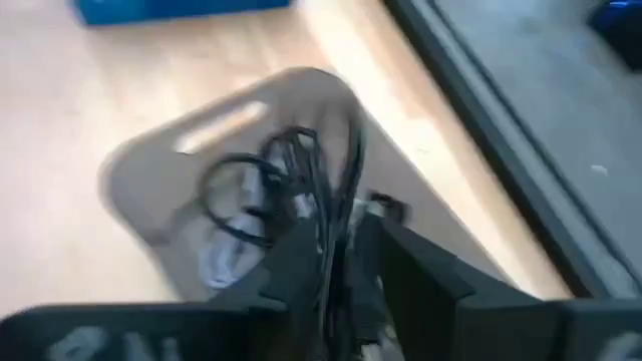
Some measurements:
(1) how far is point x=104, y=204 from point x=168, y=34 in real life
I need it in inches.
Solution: 6.1 inches.
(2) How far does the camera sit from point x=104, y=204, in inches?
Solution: 8.3 inches.
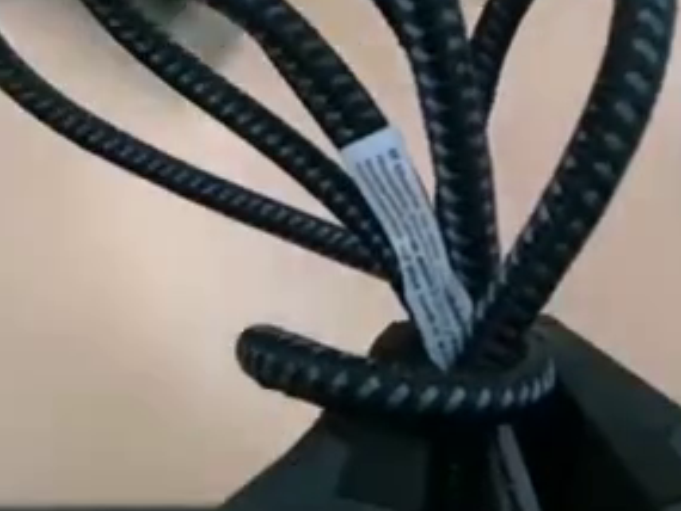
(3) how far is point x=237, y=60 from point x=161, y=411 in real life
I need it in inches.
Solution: 3.1 inches.
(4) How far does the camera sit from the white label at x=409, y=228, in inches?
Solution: 3.3 inches.
